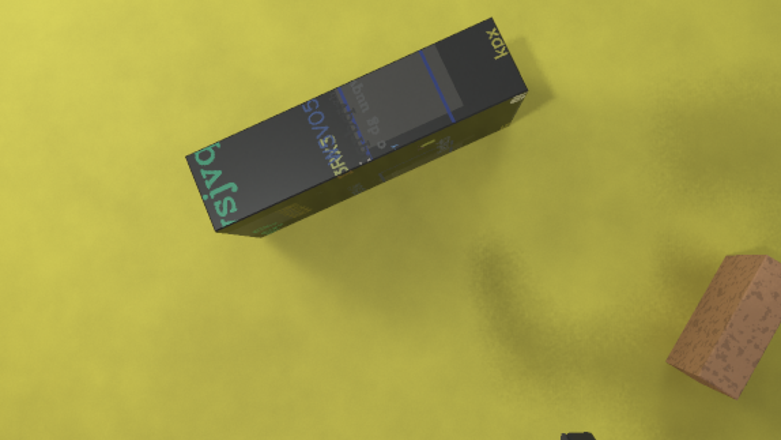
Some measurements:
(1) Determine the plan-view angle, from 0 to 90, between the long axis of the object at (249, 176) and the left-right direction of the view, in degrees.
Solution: 24°
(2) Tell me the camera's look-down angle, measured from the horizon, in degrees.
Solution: 85°
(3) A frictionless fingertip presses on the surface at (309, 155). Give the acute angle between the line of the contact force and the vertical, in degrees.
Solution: 0°
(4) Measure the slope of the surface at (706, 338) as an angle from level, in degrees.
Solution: 90°
